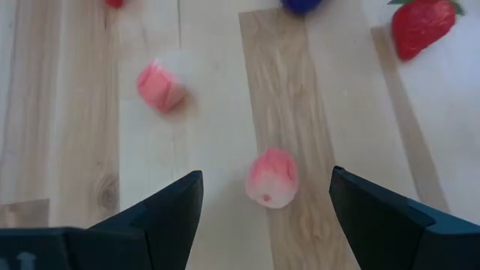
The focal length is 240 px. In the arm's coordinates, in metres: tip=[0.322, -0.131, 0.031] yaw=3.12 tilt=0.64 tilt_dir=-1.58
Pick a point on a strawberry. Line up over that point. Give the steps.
Strawberry: pixel (424, 21)
Going straight down, the gripper lands at: (262, 183)
Gap right in the image ≈ 0.099 m
Gap up in the image ≈ 0.095 m
Image right, in the arm's axes = (cos(yaw), sin(yaw)) = (cos(3.12), sin(3.12)) = (-1.000, 0.022)
Image up, in the arm's axes = (-sin(yaw), cos(yaw)) = (-0.022, -1.000)
Move = gap right × image right + gap up × image up = 0.099 × (-1.000, 0.022) + 0.095 × (-0.022, -1.000) = (-0.101, -0.093) m
New position = tip + move = (0.322, -0.131) + (-0.101, -0.093) = (0.221, -0.224) m
Distance to move = √((-0.101)² + (-0.093)²) = 0.137 m
Lined up already (within 0.02 m)? 0.137 ≥ 0.02, so no
